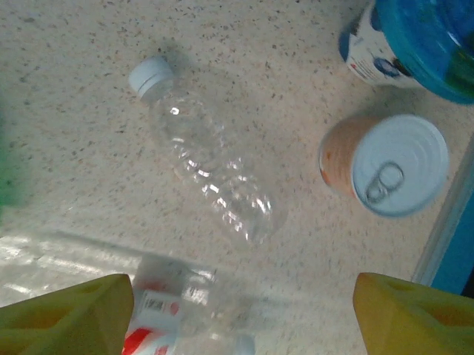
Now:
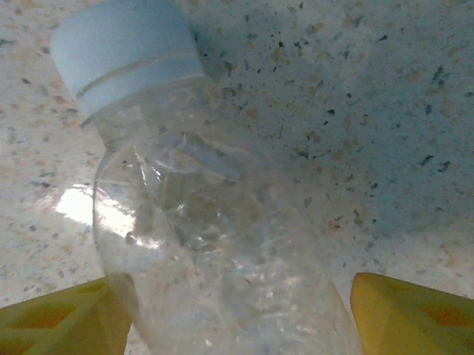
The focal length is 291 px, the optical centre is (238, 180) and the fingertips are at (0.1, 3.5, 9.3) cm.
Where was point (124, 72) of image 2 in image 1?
[151, 78]
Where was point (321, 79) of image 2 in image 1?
[227, 71]
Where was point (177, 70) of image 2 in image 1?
[166, 74]
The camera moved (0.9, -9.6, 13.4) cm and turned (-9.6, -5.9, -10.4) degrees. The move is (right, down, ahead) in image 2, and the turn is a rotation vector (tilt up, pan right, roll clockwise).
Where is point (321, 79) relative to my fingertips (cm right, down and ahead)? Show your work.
Match in image 1: (227, 71)
Lens distortion: small
Corrected for the turn = (227, 71) rotated by (9.6, 5.9, 10.4) degrees = (284, 13)
Disparity in y = 13 - 79 = -66 px
Pixels from centre = 13 - 180 = -167 px
Depth = (focal length * move down - pixels from centre * move ahead) / disparity = (291 * (-9.6) - (-167) * 13.4) / (-66) = (-2793.6 - (-2237.8)) / (-66) = -555.8 / (-66) = 8.4 cm
Right of the camera = (x - centre x) * depth / focal length = (321 - 238) * 8.4 / 291 = 2.4 cm
Down from the camera = (y - centre y) * depth / focal length = (79 - 180) * 8.4 / 291 = -2.9 cm
From the fingertips = (right, down, depth) - fingertips = (2.4, -2.9, 8.4) - (0.1, 3.5, 9.3) = (2.3, -6.4, -0.9) cm
Between the fingers? no
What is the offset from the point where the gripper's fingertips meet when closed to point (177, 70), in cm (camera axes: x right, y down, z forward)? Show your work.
Match in image 1: (166, 74)
Lens distortion: small
Corrected for the turn = (166, 74) rotated by (9.6, 5.9, 10.4) degrees = (218, 8)
Disparity in y = 8 - 70 = -62 px
Pixels from centre = 8 - 180 = -172 px
Depth = (focal length * move down - pixels from centre * move ahead) / disparity = (291 * (-9.6) - (-172) * 13.4) / (-62) = (-2793.6 - (-2304.8)) / (-62) = -488.8 / (-62) = 7.9 cm
Right of the camera = (x - centre x) * depth / focal length = (177 - 238) * 7.9 / 291 = -1.7 cm
Down from the camera = (y - centre y) * depth / focal length = (70 - 180) * 7.9 / 291 = -3.0 cm
From the fingertips = (right, down, depth) - fingertips = (-1.7, -3.0, 7.9) - (0.1, 3.5, 9.3) = (-1.8, -6.5, -1.4) cm
Between the fingers? no
